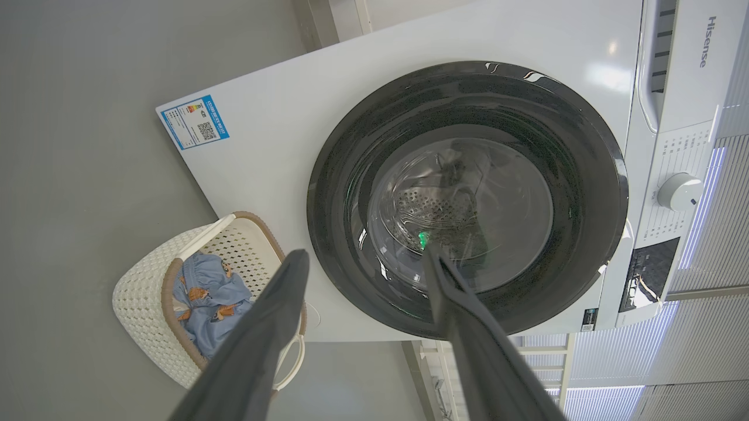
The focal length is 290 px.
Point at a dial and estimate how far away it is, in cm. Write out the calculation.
Pixel: (679, 192)
Endpoints: (671, 210), (688, 174)
Span in pixels = sqrt((688 - 671)^2 + (210 - 174)^2) = 40 px
Physical span: about 5.3 cm
Distance from the camera = focal length * physical span / span in pixels = 290 * 5.3 / 40 = 38.4 cm
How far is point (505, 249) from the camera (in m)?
0.495
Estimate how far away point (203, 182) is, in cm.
49.5
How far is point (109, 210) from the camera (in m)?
0.376
